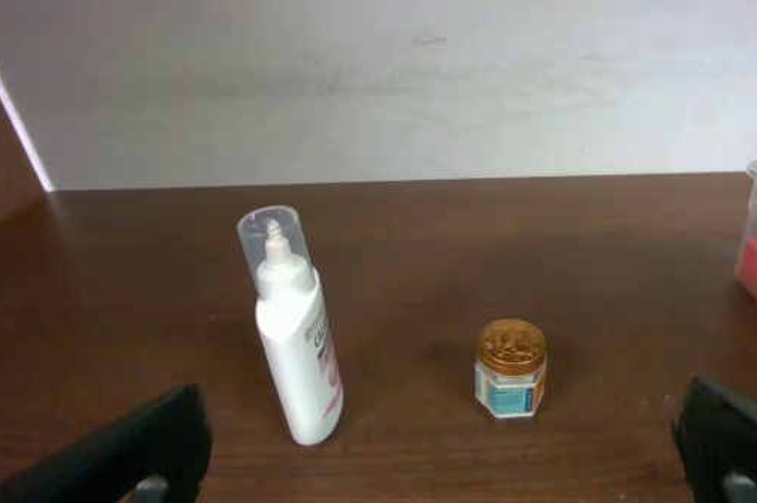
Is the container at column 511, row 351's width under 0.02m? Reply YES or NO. NO
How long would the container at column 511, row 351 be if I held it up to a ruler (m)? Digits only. 0.059
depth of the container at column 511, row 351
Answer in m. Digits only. 0.281
